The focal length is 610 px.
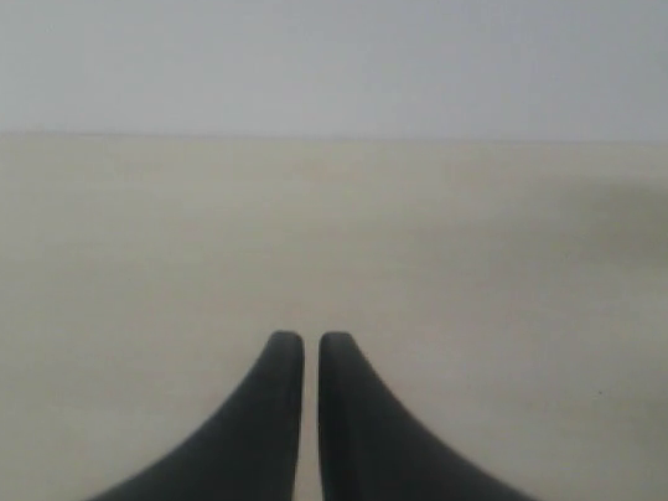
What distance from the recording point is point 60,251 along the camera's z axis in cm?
51.4

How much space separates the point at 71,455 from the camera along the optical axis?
34.0 cm

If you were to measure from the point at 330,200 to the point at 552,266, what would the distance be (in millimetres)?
208

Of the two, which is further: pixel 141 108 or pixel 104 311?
pixel 141 108

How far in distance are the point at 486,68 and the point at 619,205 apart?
0.643 feet

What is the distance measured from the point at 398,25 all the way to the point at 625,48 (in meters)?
0.23

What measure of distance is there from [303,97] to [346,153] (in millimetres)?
79

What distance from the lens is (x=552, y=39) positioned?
618 millimetres

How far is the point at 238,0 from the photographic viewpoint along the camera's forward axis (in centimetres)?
61.8

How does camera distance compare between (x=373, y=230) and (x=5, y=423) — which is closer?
(x=5, y=423)

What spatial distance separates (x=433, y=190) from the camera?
1.940 feet

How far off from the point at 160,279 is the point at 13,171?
0.29m

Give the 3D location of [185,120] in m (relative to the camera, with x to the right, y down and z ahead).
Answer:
(-0.173, -0.150, 0.701)

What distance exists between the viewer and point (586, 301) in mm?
443

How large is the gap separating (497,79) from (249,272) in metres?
0.35

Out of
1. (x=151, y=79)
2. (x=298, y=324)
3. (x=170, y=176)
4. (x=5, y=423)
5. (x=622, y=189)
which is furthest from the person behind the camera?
(x=151, y=79)

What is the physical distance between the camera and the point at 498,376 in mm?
383

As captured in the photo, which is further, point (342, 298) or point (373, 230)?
point (373, 230)

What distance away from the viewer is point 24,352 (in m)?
0.41

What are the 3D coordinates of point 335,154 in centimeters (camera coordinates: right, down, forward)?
(0.1, -10.5, 66.6)

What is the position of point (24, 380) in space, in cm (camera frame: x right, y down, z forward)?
(-19.7, 8.2, 38.9)

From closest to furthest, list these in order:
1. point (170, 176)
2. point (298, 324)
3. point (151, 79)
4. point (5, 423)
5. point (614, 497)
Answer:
point (614, 497) < point (5, 423) < point (298, 324) < point (170, 176) < point (151, 79)

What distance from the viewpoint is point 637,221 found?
0.54 metres
